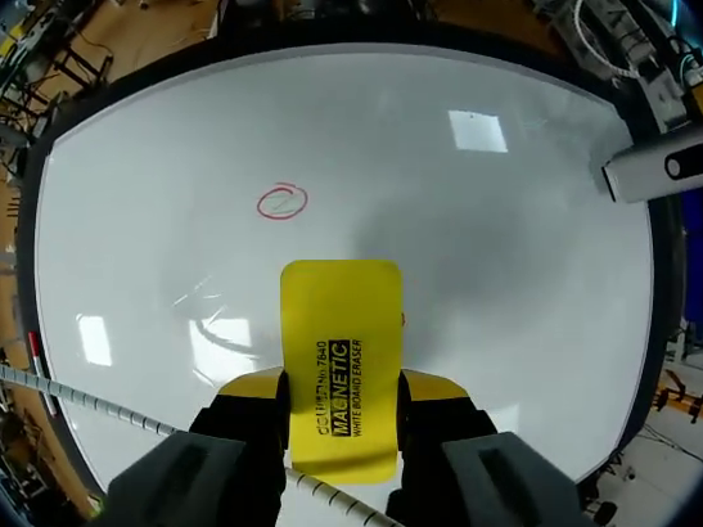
sensor-to-eraser near (339, 352) distance: 9.5 cm
pixel (453, 247) distance to camera: 19.4 cm
pixel (267, 203) z distance from camera: 18.9 cm
the eraser near (339, 352) / pixel (181, 341) distance: 16.4 cm
camera range to pixel (464, 153): 19.5 cm
deeper of pixel (181, 341) and pixel (345, 315): pixel (181, 341)
pixel (226, 207) distance from lens: 18.7 cm
